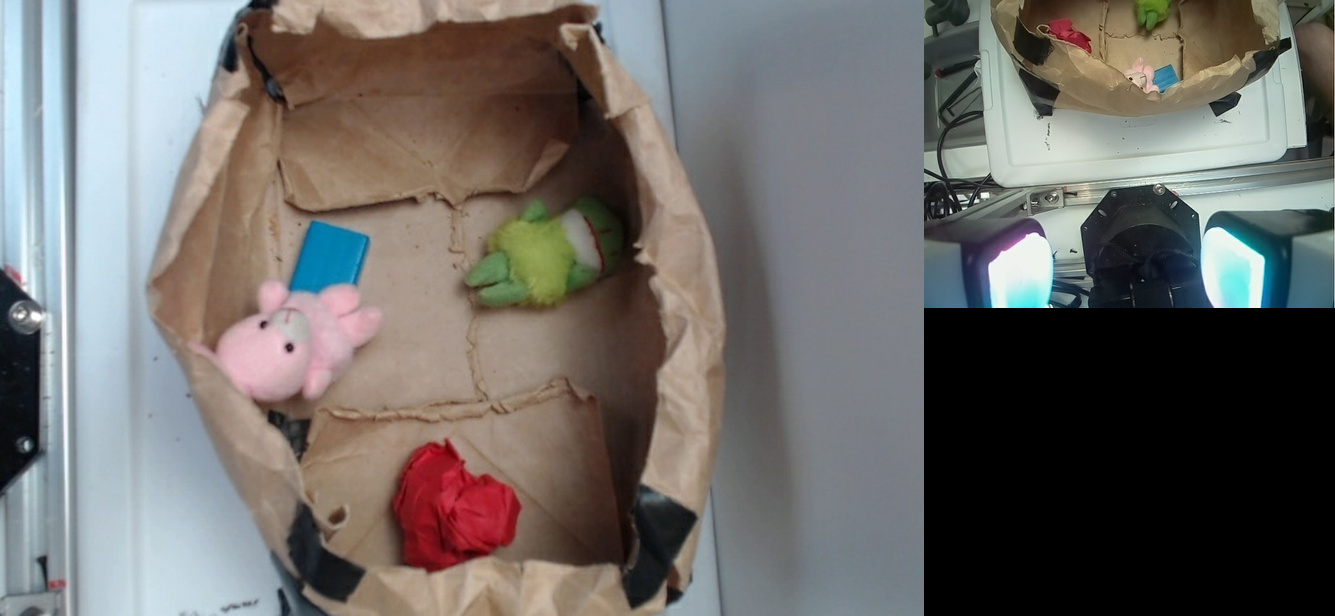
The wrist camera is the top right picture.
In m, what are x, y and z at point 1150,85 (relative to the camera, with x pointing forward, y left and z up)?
(0.272, -0.040, 0.092)

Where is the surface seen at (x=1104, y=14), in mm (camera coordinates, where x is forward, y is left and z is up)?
(278, 20, 193)

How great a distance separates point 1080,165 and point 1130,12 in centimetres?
22.2

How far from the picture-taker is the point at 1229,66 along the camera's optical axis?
0.546ft

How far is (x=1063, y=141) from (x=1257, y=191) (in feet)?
0.871

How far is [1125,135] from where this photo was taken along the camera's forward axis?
277 mm

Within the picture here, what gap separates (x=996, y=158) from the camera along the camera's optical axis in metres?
0.271

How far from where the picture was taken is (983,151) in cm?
28.4

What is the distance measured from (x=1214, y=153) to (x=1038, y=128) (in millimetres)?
232

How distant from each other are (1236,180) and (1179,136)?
97 mm

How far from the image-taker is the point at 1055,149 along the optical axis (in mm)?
274

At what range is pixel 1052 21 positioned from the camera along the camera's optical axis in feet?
0.884

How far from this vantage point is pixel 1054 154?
0.900ft

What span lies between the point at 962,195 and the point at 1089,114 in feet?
0.672

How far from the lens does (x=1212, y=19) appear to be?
0.901ft

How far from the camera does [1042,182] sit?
272 mm

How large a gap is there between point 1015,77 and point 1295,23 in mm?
429

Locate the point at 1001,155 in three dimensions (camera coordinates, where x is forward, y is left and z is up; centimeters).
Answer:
(27.1, 15.4, 0.2)
